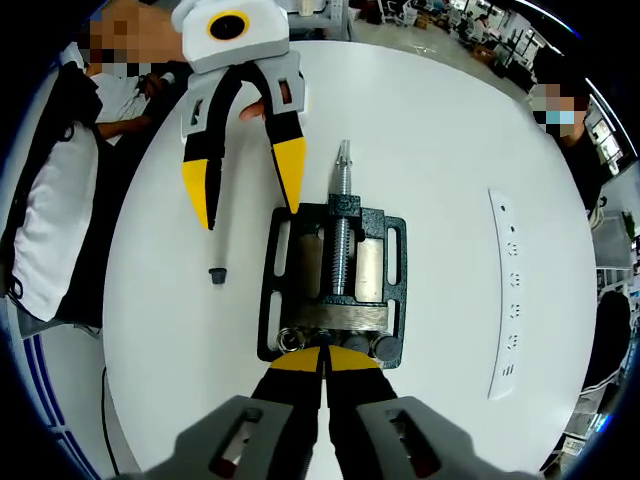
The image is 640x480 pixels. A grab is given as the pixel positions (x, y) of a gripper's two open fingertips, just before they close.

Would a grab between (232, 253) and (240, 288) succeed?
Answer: No

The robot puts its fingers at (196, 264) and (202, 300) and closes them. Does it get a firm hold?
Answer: No

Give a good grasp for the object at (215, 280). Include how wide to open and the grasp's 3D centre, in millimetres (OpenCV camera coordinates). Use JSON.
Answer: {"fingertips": [[216, 294], [225, 258]], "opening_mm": 39, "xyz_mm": [-104, 29, 197]}

